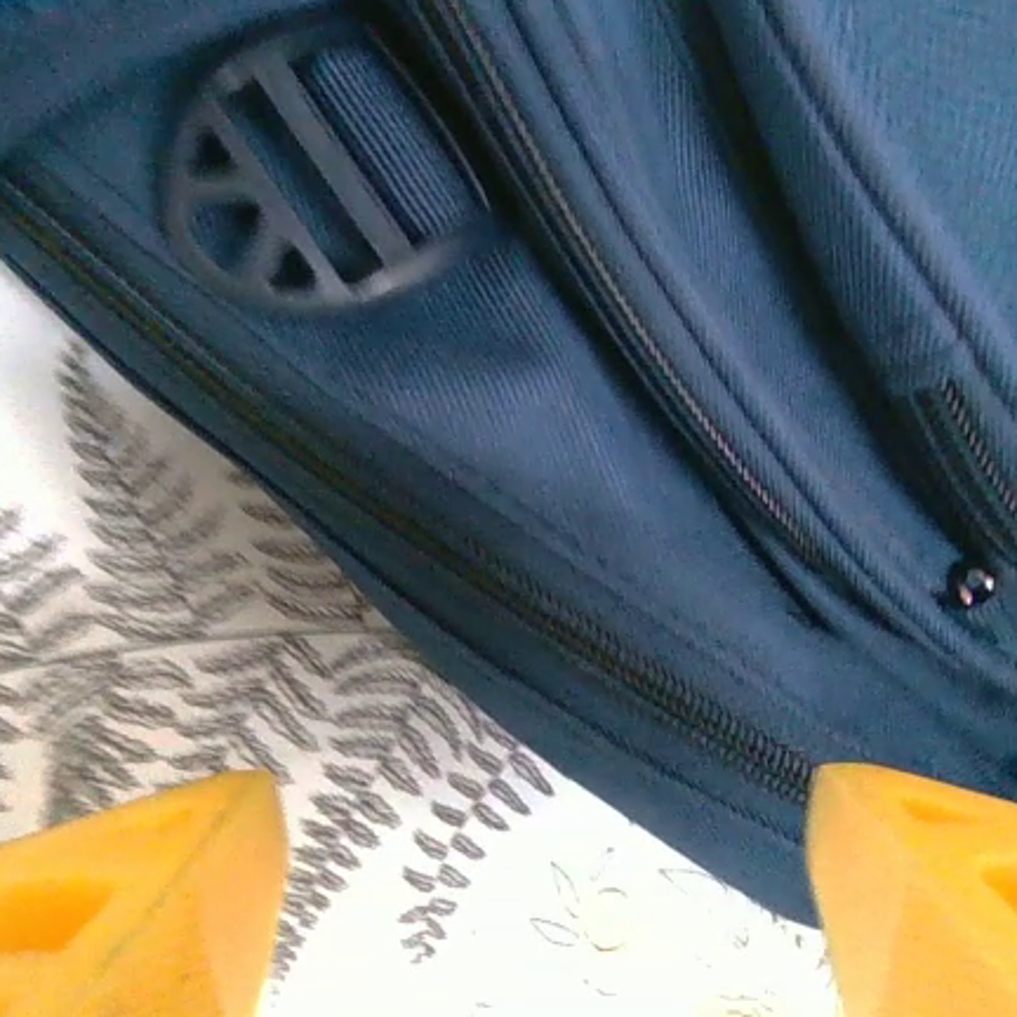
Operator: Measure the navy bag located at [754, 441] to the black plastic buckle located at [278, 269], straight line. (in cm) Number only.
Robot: 6.3
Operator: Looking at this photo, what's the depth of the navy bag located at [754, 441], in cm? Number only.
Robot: 11.9
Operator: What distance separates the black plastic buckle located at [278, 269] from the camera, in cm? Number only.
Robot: 10.2
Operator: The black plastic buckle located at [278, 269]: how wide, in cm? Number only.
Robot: 3.2
